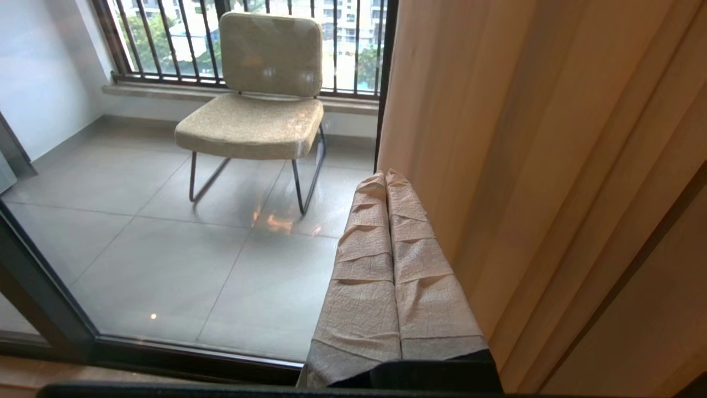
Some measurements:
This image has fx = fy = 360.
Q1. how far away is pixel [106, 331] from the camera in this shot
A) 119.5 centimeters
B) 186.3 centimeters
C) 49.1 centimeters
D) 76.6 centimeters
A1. A)

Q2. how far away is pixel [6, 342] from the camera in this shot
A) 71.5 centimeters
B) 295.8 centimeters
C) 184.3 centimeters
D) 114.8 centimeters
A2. D)

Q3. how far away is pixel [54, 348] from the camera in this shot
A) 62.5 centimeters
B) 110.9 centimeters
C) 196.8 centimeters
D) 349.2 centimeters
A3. B)

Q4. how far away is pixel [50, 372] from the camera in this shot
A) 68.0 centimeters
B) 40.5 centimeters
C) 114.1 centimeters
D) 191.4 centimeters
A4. C)

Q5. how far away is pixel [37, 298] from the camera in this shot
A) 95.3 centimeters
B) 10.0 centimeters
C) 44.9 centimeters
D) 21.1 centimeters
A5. A)

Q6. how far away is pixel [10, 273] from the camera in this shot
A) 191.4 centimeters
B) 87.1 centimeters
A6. B)

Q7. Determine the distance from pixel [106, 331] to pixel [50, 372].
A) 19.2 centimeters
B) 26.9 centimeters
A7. A)

